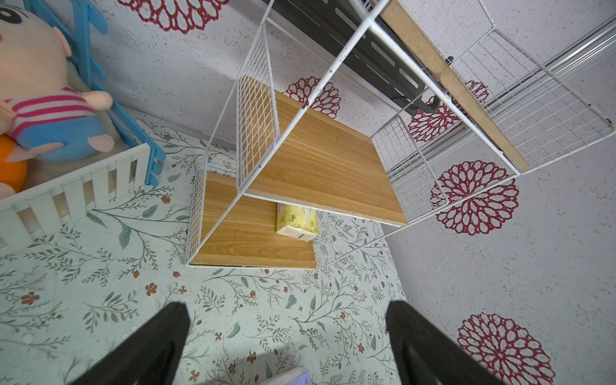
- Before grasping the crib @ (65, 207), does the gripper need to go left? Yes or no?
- yes
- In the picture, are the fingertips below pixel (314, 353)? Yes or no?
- no
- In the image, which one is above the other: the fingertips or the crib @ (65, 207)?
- the crib @ (65, 207)
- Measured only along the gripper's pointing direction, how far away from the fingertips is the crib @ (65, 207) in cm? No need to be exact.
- about 19 cm
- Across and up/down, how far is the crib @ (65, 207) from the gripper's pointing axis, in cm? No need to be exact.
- 31 cm to the left and 6 cm down
